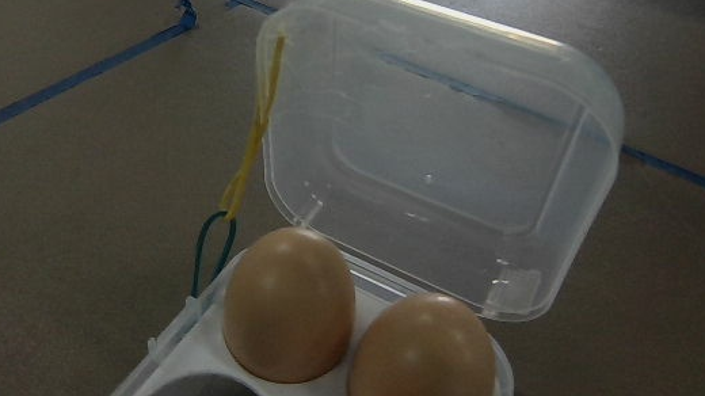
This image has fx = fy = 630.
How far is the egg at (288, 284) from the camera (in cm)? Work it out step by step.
Real size ≈ 4.5 cm
Edge pixels: (288, 228), (288, 383)
Size in pixels = 383 - 228 = 155 px
Depth = focal length × real size / size in pixels = 630 × 4.5 / 155 = 18.3 cm
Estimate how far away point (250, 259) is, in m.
0.192
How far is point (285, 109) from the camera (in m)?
0.206
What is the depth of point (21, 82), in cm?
36.6
